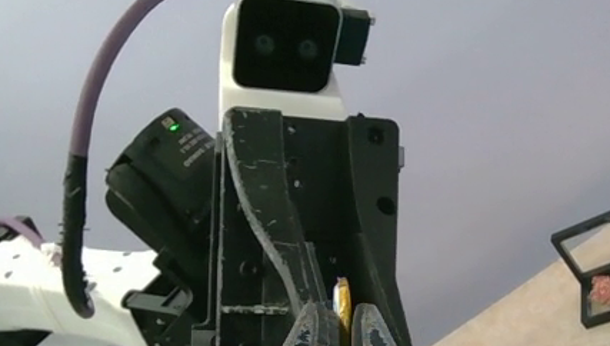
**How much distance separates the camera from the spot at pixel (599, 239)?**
Roughly 70.1cm.

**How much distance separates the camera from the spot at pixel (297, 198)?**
Roughly 24.5cm.

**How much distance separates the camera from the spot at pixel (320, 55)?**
Roughly 26.5cm.

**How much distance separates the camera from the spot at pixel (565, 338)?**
Roughly 59.4cm.

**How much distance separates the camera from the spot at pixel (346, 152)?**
Roughly 24.2cm.

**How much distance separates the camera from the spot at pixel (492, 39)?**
Roughly 73.2cm.

